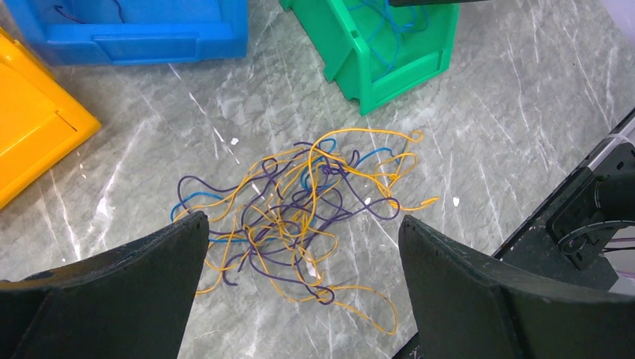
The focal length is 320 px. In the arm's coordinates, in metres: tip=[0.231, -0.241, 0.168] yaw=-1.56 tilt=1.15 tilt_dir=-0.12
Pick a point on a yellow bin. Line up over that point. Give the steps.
Yellow bin: pixel (47, 123)
Where the gripper would land: (262, 238)
Error right in the image ≈ -0.158 m
Error up in the image ≈ 0.071 m
Image right, in the arm's axes = (cos(yaw), sin(yaw)) = (cos(-1.56), sin(-1.56)) = (0.011, -1.000)
Image up, in the arm's axes = (-sin(yaw), cos(yaw)) = (1.000, 0.011)
Move = error right * image right + error up * image up = -0.158 * (0.011, -1.000) + 0.071 * (1.000, 0.011) = (0.069, 0.159) m
New position = tip + move = (0.231, -0.241) + (0.069, 0.159) = (0.300, -0.082) m
Distance to move = sqrt(0.069^2 + 0.159^2) = 0.173 m
Lined up before the move (within 0.02 m)? 0.173 >= 0.02, so no
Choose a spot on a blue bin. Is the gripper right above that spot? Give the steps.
Blue bin: pixel (171, 30)
Where the gripper would land: (262, 238)
Error right in the image ≈ -0.085 m
Error up in the image ≈ 0.153 m
Image right, in the arm's axes = (cos(yaw), sin(yaw)) = (cos(-1.56), sin(-1.56)) = (0.011, -1.000)
Image up, in the arm's axes = (-sin(yaw), cos(yaw)) = (1.000, 0.011)
Move = error right * image right + error up * image up = -0.085 * (0.011, -1.000) + 0.153 * (1.000, 0.011) = (0.152, 0.087) m
New position = tip + move = (0.231, -0.241) + (0.152, 0.087) = (0.383, -0.154) m
Distance to move = sqrt(0.152^2 + 0.087^2) = 0.175 m
Lined up (within 0.02 m)? 0.175 >= 0.02, so no
